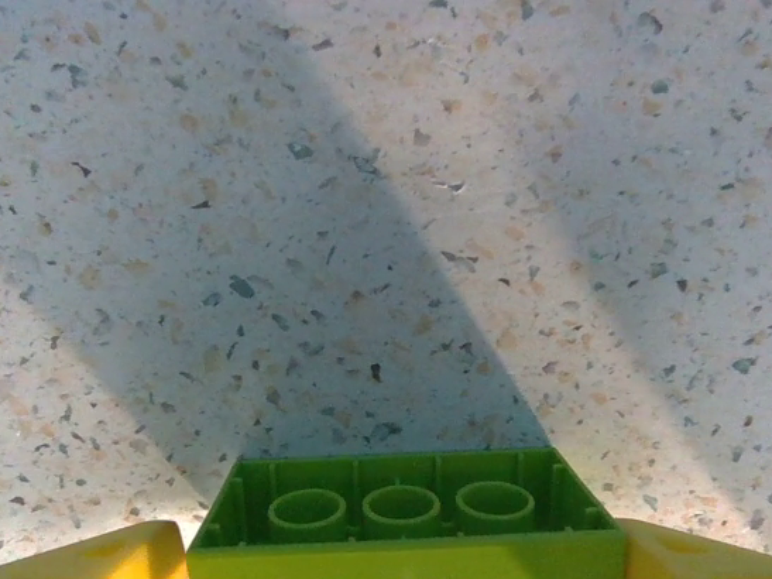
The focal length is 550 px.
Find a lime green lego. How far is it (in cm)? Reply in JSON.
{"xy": [455, 554], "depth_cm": 7.9}
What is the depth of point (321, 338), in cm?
10.4
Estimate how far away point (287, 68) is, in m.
0.094
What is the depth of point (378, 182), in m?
0.098
